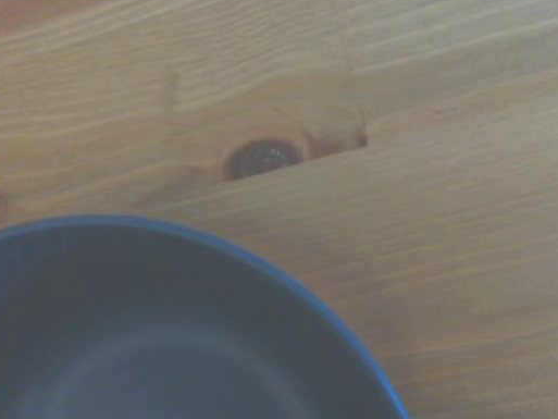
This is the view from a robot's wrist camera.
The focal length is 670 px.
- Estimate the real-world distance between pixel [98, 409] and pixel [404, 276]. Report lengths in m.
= 0.084
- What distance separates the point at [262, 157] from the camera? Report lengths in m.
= 0.175
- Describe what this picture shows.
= A dark round bowl with a blue rim sits on a light wooden surface that has a dark knot in the grain.
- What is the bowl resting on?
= A wooden surface
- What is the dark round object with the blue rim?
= A bowl
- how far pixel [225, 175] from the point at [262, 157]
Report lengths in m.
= 0.011
